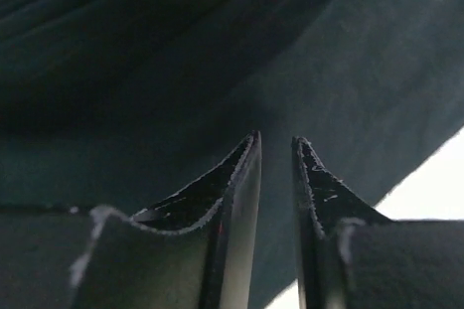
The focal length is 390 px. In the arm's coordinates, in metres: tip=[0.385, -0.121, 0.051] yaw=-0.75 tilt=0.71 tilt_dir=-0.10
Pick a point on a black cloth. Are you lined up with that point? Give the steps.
Black cloth: at (172, 5)
Going straight down, the gripper lands at: (242, 113)
Offset right in the image ≈ -0.026 m
Offset up in the image ≈ 0.053 m
Image right, in the arm's axes = (cos(yaw), sin(yaw)) = (cos(-0.75), sin(-0.75)) = (0.732, -0.682)
Image up, in the arm's axes = (-sin(yaw), cos(yaw)) = (0.682, 0.732)
Move = offset right · image right + offset up · image up = -0.026 · (0.732, -0.682) + 0.053 · (0.682, 0.732) = (0.017, 0.057) m
Goal = tip + move = (0.385, -0.121) + (0.017, 0.057) = (0.402, -0.064) m
Distance to move = √(0.017² + 0.057²) = 0.059 m
Lined up (within 0.02 m)? 0.059 ≥ 0.02, so no
